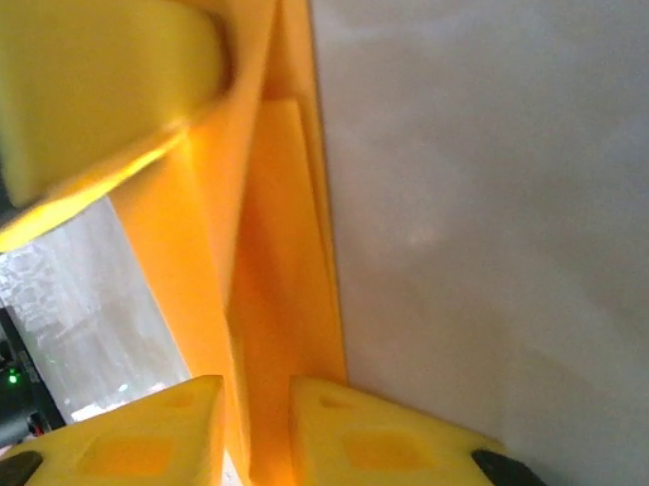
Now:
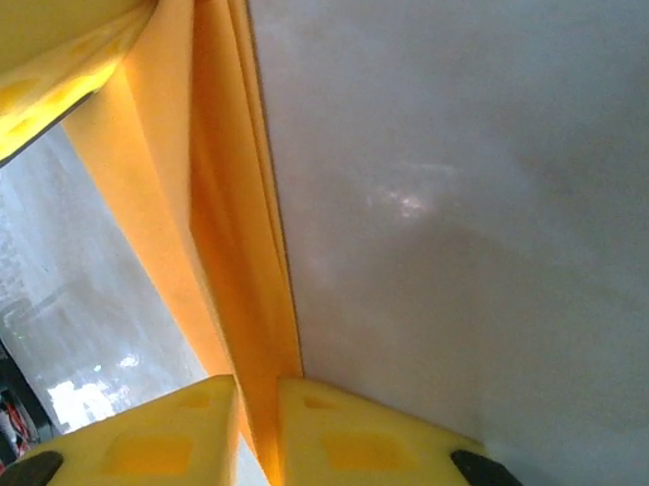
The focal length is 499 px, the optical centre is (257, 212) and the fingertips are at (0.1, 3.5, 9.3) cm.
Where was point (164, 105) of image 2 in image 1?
[219, 177]
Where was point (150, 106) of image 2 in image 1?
[206, 175]
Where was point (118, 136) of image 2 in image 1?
[169, 191]
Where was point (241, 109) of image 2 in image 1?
[305, 198]
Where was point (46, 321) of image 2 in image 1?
[78, 346]
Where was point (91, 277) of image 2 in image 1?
[122, 302]
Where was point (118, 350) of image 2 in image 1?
[145, 378]
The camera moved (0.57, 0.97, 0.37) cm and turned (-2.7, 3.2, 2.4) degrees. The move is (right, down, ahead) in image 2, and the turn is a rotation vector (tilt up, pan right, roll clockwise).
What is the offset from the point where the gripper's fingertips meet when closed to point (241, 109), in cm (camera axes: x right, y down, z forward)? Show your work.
In image 1: (305, 198)
Lens distortion: small
With the camera's turn undone = (305, 198) rotated by (2.7, -3.2, -2.4) degrees = (276, 173)
Disparity in y = 173 − 109 = 64 px
Pixels from centre = 173 − 212 = -39 px
Depth = (focal length × move down − pixels from centre × move ahead) / disparity = (499 × 0.97 − (-39) × 0.37) / 64 = (484.03 − (-14.43)) / 64 = 498.46 / 64 = 7.8 cm
Right of the camera = (x − centre x) × depth / focal length = (241 − 257) × 7.8 / 499 = -0.3 cm
Down from the camera = (y − centre y) × depth / focal length = (109 − 212) × 7.8 / 499 = -1.6 cm
From the fingertips = (right, down, depth) − fingertips = (-0.3, -1.6, 7.8) − (0.1, 3.5, 9.3) = (-0.4, -5.1, -1.5) cm
Would the fingertips close on that exact spot? no
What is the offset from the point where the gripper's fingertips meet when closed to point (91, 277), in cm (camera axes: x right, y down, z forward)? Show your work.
In image 1: (122, 302)
Lens distortion: small
With the camera's turn undone = (122, 302) rotated by (2.7, -3.2, -2.4) degrees = (96, 285)
Disparity in y = 285 − 277 = 8 px, too small to triangulate
Depth by eye ≈ 16.9 cm
Right of the camera = (x − centre x) × depth / focal length = (91 − 257) × 16.9 / 499 = -5.6 cm
Down from the camera = (y − centre y) × depth / focal length = (277 − 212) × 16.9 / 499 = 2.2 cm
From the fingertips = (right, down, depth) − fingertips = (-5.6, 2.2, 16.9) − (0.1, 3.5, 9.3) = (-5.7, -1.3, 7.6) cm
Would the fingertips close on that exact spot? no
